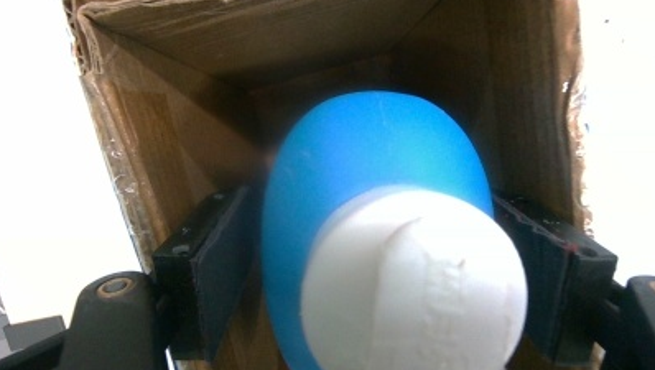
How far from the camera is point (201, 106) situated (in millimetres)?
133

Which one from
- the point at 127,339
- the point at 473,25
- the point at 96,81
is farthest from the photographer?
the point at 473,25

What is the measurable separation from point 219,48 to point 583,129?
9.5 cm

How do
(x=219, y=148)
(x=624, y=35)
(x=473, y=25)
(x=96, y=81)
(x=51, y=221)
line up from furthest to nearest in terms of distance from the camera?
(x=51, y=221) > (x=624, y=35) > (x=219, y=148) > (x=473, y=25) > (x=96, y=81)

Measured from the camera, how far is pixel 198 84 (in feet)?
0.405

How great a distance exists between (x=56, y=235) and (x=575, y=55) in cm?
31.8

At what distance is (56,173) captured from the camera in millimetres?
250

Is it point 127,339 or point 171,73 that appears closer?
point 127,339

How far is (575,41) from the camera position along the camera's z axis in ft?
0.253

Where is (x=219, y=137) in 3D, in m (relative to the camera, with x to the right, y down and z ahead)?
(-0.044, -0.020, 0.148)

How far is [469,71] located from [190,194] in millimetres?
95

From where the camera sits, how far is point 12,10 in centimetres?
23.3

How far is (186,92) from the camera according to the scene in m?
0.122

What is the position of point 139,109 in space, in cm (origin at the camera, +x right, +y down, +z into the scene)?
(-4.7, -1.9, 8.9)

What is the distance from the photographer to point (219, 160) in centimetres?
14.0

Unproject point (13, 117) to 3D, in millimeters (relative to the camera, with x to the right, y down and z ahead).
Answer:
(-216, -46, 245)

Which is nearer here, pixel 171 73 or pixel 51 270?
pixel 171 73

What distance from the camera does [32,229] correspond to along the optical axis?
0.260 meters

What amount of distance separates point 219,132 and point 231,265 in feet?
0.269

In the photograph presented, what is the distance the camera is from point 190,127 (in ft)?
0.392

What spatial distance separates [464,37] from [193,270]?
107 mm

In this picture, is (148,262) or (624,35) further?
(624,35)

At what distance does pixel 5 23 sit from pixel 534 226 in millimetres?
322
